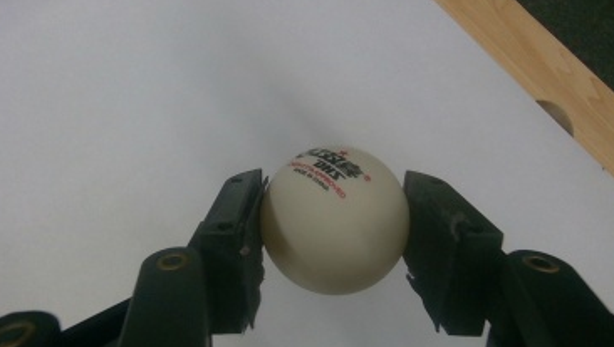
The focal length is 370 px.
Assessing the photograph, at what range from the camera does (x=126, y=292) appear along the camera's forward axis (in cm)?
21.1

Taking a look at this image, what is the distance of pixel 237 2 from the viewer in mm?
283

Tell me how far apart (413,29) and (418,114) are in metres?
0.079

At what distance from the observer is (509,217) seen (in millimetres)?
276

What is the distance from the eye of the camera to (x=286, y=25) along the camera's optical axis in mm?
285

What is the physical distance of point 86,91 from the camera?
24.0cm

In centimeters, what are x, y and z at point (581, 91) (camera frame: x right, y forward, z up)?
(26.0, 35.2, 7.8)

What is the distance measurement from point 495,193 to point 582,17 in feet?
4.497

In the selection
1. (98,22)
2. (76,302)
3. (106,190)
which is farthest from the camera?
(98,22)

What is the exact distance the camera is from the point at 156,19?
26.5cm

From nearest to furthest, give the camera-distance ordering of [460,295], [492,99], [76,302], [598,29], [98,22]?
[460,295], [76,302], [98,22], [492,99], [598,29]

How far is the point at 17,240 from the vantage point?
207 mm

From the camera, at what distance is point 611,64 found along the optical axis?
1228 millimetres

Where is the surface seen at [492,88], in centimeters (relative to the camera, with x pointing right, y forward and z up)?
(15.3, 30.7, 7.1)

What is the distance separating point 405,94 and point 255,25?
0.416 ft

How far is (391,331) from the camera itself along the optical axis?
235 millimetres

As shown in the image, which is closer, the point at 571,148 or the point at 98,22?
the point at 98,22

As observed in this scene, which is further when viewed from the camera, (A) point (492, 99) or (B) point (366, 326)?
(A) point (492, 99)

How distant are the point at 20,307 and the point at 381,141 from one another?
25.0 centimetres

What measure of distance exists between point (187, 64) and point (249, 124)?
6.3cm

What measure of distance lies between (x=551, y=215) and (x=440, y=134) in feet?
0.345

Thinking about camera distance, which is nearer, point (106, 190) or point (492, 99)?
point (106, 190)

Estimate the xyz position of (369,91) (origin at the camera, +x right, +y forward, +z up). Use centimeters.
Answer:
(4.8, 28.3, 6.3)
